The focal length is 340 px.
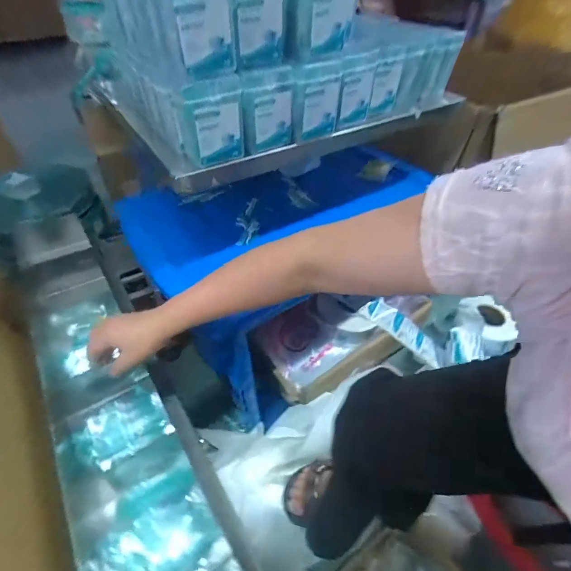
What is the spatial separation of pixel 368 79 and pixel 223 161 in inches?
11.10

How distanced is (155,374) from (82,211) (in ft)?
2.38

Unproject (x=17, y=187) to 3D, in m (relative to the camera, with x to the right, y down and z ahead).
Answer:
(-0.844, -0.309, 1.083)

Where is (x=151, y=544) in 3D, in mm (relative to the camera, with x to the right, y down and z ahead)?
(-151, 291, 386)

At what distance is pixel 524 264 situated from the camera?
204 mm

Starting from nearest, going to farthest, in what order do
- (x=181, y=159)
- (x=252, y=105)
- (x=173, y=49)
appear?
1. (x=173, y=49)
2. (x=252, y=105)
3. (x=181, y=159)

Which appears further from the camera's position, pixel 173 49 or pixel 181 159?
pixel 181 159

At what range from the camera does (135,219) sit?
652mm

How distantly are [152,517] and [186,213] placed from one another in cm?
49.0

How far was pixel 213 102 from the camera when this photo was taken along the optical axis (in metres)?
0.42

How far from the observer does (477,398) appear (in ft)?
1.37

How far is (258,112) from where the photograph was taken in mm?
462

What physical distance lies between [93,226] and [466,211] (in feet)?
4.12

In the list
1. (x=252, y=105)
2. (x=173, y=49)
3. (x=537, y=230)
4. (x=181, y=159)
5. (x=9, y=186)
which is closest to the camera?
(x=537, y=230)

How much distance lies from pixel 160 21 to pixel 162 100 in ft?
0.30

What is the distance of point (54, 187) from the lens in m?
1.24

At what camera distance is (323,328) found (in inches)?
34.79

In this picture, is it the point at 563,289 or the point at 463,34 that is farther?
the point at 463,34

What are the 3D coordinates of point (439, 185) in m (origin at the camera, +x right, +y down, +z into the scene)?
(0.113, -0.073, 0.252)

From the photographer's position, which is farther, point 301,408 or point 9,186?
point 9,186

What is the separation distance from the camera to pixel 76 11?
0.74 metres

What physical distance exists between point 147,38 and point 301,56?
0.21 meters

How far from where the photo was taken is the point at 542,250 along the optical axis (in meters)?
0.20
